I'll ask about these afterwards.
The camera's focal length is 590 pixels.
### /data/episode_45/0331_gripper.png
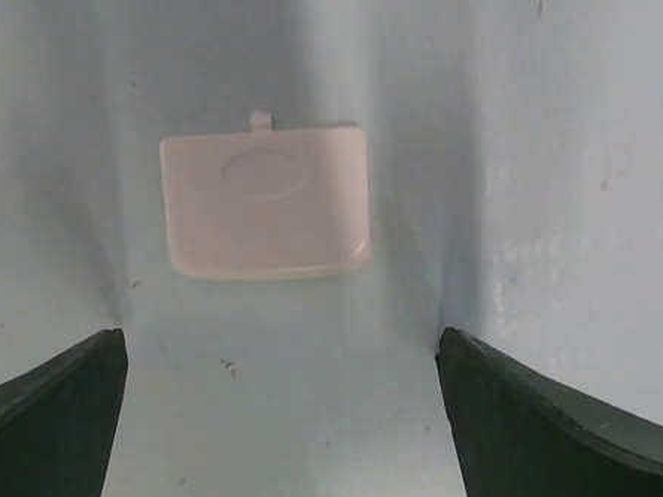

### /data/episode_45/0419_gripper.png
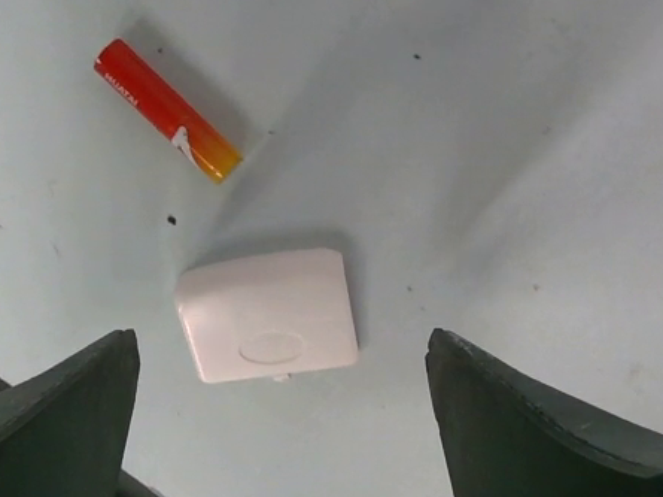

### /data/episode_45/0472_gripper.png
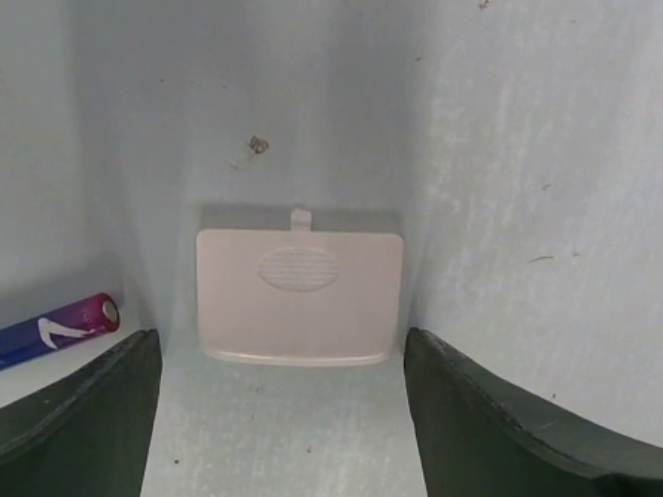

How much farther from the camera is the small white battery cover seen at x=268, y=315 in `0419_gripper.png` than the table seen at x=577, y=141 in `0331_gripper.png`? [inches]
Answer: 1.5
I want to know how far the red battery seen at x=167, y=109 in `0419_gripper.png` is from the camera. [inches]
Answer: 5.9
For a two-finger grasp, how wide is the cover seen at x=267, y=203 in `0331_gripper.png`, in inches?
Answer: 2.0
